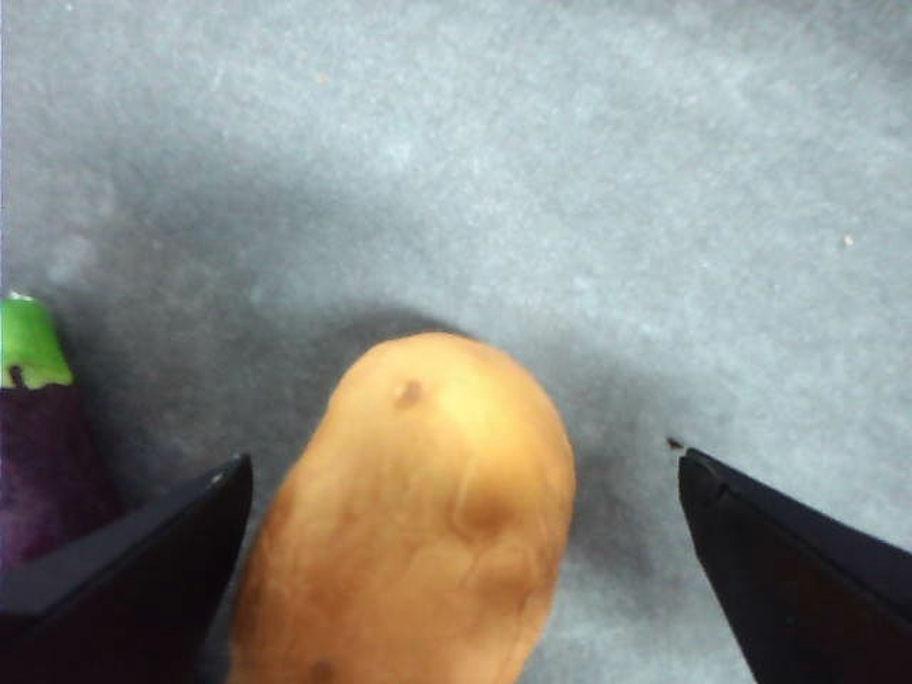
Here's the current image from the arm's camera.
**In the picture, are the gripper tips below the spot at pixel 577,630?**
No

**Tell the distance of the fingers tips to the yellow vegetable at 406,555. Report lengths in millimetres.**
24 millimetres

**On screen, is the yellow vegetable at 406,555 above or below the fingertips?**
Below

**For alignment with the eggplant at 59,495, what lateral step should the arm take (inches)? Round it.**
Left: 4 inches

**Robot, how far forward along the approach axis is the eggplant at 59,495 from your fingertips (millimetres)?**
17 millimetres

